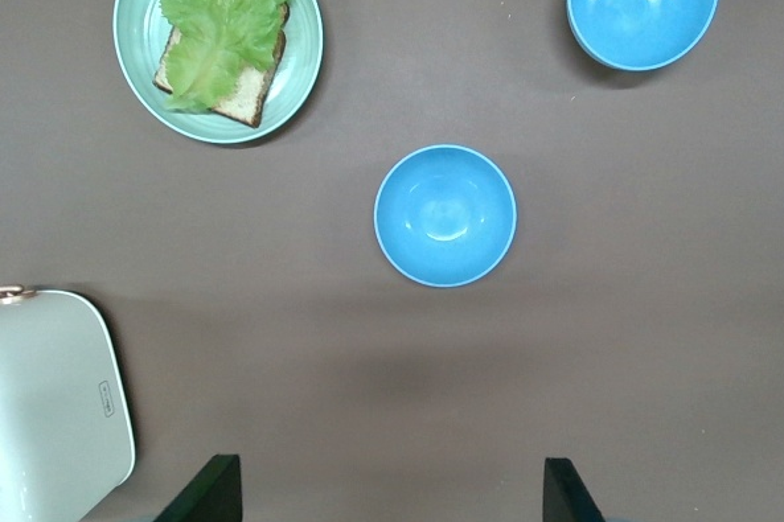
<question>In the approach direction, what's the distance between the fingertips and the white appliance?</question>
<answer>0.285m</answer>
